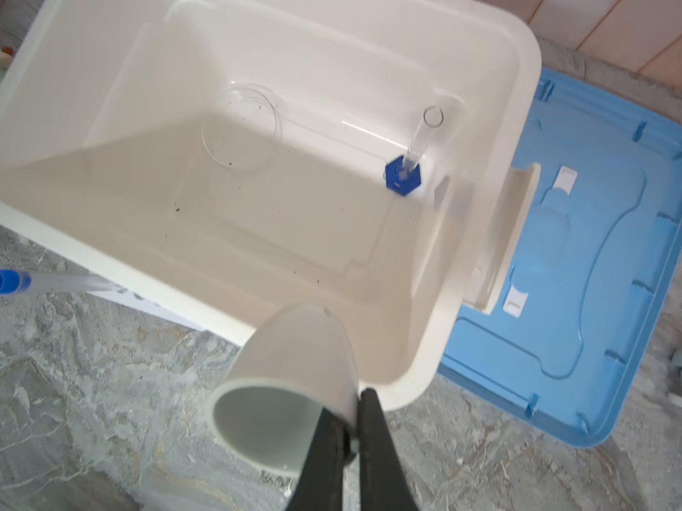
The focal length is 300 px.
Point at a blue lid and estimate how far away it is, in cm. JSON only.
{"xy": [554, 361], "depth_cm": 31.6}
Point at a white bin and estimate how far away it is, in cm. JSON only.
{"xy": [89, 168], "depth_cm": 26.6}
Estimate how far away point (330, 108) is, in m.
0.347
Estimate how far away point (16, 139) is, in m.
0.214
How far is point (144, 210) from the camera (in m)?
0.328
